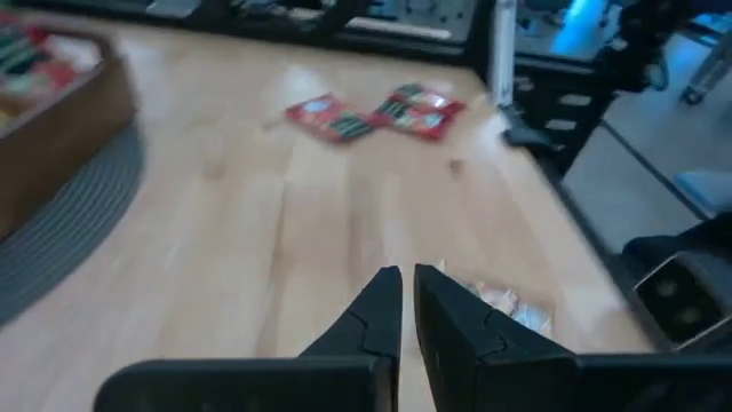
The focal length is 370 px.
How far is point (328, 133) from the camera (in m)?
0.342
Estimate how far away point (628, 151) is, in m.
2.271
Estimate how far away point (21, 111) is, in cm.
23.8
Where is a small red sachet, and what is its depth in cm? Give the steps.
Position in the image: (430, 102)
Opposite edges: (397, 88), (456, 112)
Size in the image = sqrt((456 - 397)^2 + (112 - 88)^2) = 64 px
Actual size ≈ 7.5 cm
Depth = focal length * actual size / size in the image = 370 * 7.5 / 64 = 43.4 cm
